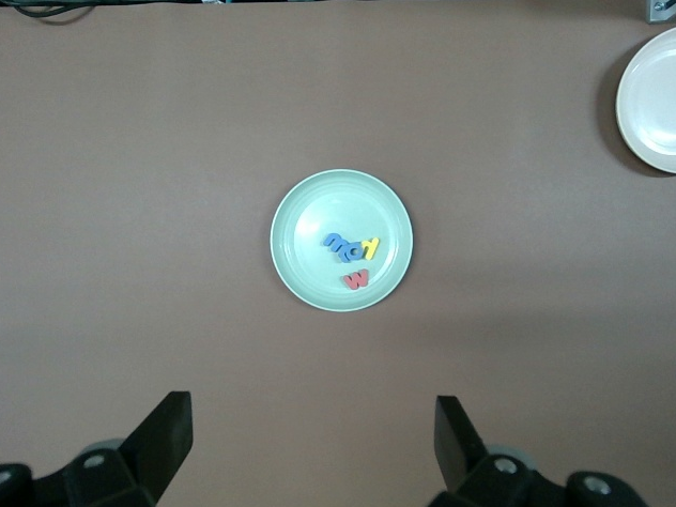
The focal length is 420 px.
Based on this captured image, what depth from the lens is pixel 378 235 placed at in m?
0.60

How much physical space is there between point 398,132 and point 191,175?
1.010 feet

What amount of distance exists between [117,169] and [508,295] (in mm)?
606

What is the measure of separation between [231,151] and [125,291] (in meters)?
0.26

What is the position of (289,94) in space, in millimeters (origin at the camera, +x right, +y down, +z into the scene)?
(-70, -230, 603)

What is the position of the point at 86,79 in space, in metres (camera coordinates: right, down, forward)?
(-0.370, -0.255, 0.609)

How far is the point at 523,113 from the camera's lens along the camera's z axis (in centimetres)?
59.6

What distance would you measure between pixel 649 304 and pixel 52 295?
889mm

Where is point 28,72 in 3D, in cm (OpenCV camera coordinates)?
(-45.4, -26.6, 61.1)

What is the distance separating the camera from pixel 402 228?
1.920ft

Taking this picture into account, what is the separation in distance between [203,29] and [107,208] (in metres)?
0.30

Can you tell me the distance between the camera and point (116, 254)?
24.26 inches

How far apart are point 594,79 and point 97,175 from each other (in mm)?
737

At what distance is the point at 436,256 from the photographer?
0.61 metres

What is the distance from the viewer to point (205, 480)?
0.63 metres

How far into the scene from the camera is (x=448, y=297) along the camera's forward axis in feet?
1.99

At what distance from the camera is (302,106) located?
0.60 metres

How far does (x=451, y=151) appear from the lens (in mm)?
600
